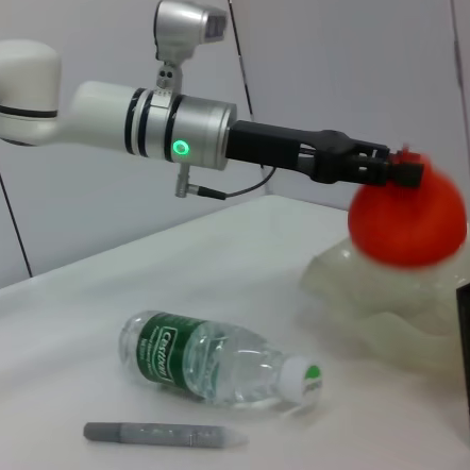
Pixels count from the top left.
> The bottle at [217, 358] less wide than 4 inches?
Yep
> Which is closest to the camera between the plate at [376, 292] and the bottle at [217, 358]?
bottle
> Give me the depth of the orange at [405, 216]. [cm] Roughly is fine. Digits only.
47
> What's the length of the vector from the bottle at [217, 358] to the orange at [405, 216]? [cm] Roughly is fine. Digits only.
17
